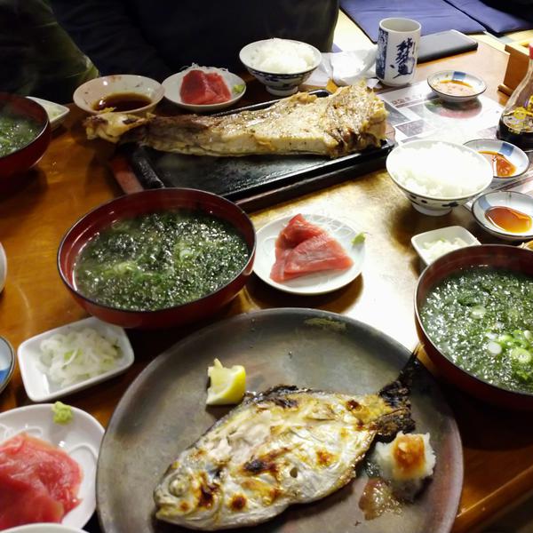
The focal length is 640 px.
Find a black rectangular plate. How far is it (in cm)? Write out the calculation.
Pixel: (250, 170)
Opposite edges: (135, 170), (383, 164)
Apparent size = sqrt((383 - 135)^2 + (170 - 164)^2) = 248 px
Physical size ≈ 25.8 cm
Depth = focal length * physical size / apparent size = 640 * 25.8 / 248 = 66.6 cm
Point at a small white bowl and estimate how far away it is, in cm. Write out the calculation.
Pixel: (43, 380)
Opposite edges: (22, 377), (128, 340)
Apparent size = sqrt((128 - 22)^2 + (377 - 340)^2) = 112 px
Physical size ≈ 8.2 cm
Depth = focal length * physical size / apparent size = 640 * 8.2 / 112 = 46.9 cm
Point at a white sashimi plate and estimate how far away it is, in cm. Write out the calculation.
Pixel: (316, 277)
Opposite edges: (255, 257), (364, 258)
Apparent size = sqrt((364 - 255)^2 + (258 - 257)^2) = 109 px
Physical size ≈ 9.8 cm
Depth = focal length * physical size / apparent size = 640 * 9.8 / 109 = 57.5 cm
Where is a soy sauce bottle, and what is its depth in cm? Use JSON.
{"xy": [529, 99], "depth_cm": 74.5}
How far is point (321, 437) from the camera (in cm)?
43.9
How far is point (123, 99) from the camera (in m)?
0.747
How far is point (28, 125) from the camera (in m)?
0.653
